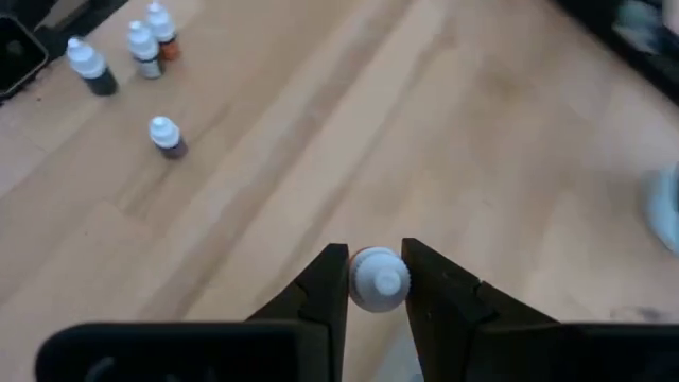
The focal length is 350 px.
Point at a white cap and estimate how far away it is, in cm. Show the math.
Pixel: (378, 271)
Edges: (379, 247), (379, 311)
Size in pixels = 311 - 247 = 64 px
Physical size ≈ 1.7 cm
Distance from the camera = focal length · physical size / size in pixels = 350 · 1.7 / 64 = 9.3 cm
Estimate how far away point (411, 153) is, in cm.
31.2
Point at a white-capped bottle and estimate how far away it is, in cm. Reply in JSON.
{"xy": [159, 19], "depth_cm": 23.1}
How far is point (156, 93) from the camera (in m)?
0.26
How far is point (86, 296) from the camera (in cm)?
22.0
